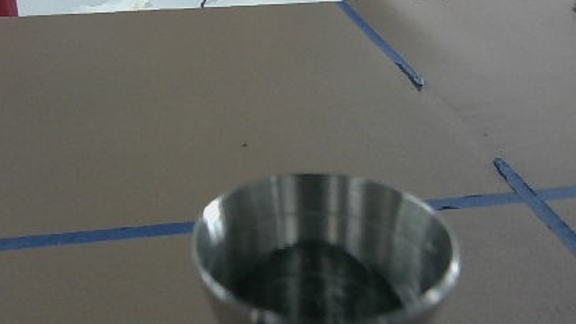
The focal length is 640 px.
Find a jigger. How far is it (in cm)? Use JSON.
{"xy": [327, 270], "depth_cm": 17.5}
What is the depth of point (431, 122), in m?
0.432
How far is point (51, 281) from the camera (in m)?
0.289
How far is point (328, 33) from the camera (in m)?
0.609
